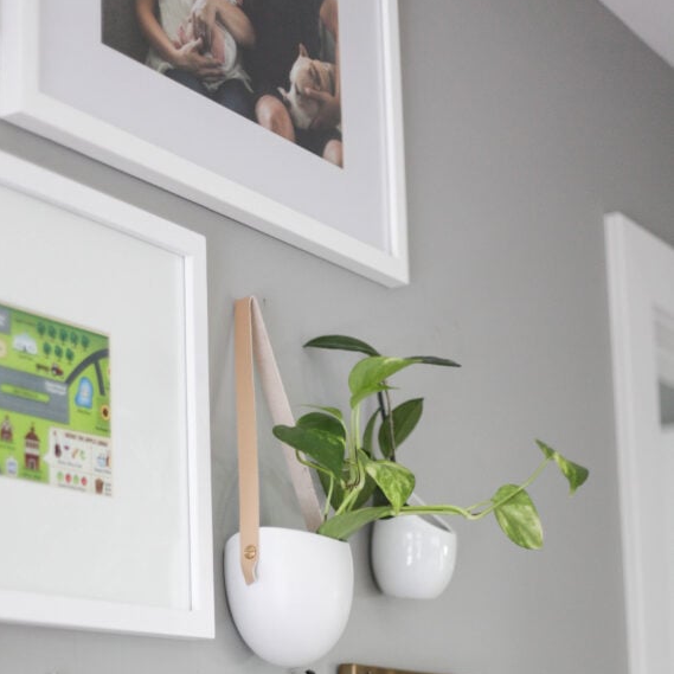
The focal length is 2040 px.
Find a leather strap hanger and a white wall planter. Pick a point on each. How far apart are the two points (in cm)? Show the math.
Leather strap hanger: at (249, 435), depth ~ 182.4 cm
White wall planter: at (290, 595), depth ~ 179.3 cm
Difference across the image ~ 14.7 cm
Depth difference = 182.4 - 179.3 = 3.1 cm
Distance = sqrt(difference across the image**2 + depth difference**2) = sqrt(14.7**2 + 3.1**2) = 15.0 cm
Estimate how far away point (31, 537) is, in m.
1.640
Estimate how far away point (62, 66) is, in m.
1.717
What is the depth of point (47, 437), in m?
1.667
